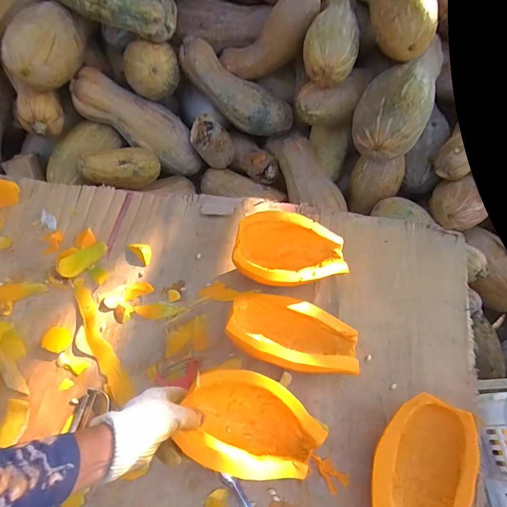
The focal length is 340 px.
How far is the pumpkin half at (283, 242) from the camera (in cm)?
58.9
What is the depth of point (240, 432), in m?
0.429
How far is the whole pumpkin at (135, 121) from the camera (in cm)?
90.4
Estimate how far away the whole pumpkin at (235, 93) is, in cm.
90.2
